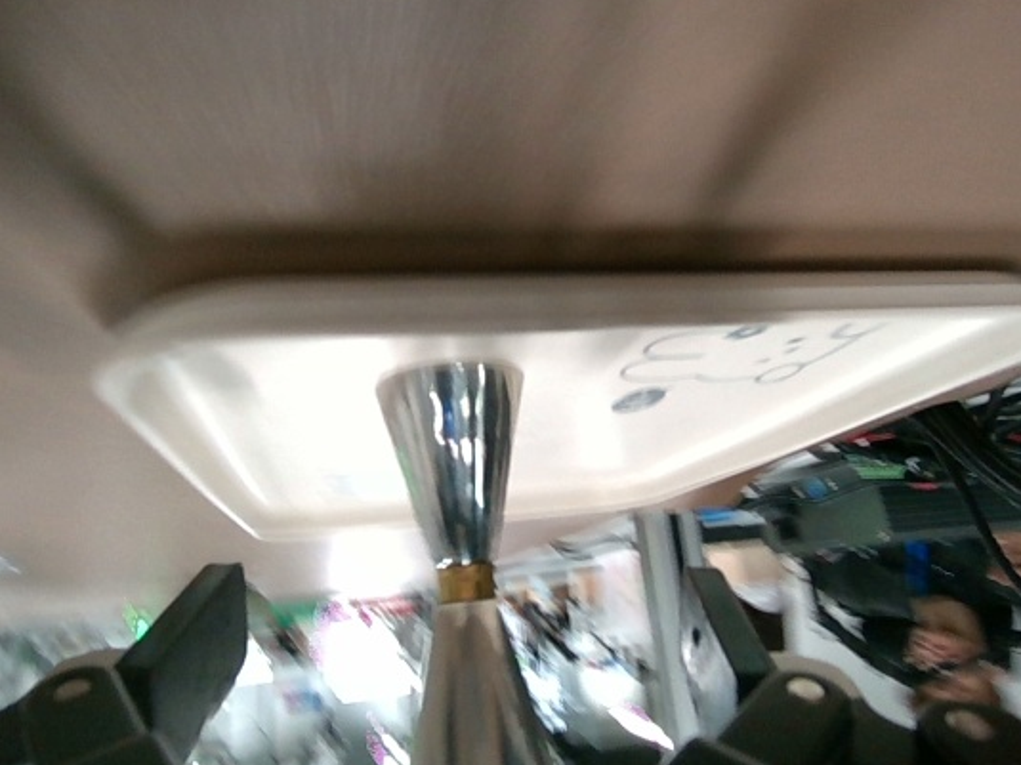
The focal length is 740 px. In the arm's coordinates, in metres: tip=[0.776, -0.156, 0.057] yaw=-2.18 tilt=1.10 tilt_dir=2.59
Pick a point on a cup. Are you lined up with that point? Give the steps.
Cup: pixel (449, 458)
Where the gripper would land if it went straight down: (445, 446)
Error right in the picture ≈ 0.000 m
Error up in the picture ≈ -0.004 m
Picture right, in the arm's axes = (cos(yaw), sin(yaw)) = (cos(-2.18), sin(-2.18)) = (-0.572, -0.820)
Picture up, in the arm's axes = (-sin(yaw), cos(yaw)) = (0.820, -0.572)
Move = error right × picture right + error up × picture up = 0.000 × (-0.572, -0.820) + (-0.004) × (0.820, -0.572) = (-0.003, 0.002) m
New position = tip + move = (0.776, -0.156) + (-0.003, 0.002) = (0.773, -0.154) m
Length of the move = √((-0.003)² + 0.002²) = 0.004 m
Lined up (within 0.02 m)? 0.004 < 0.02, so yes
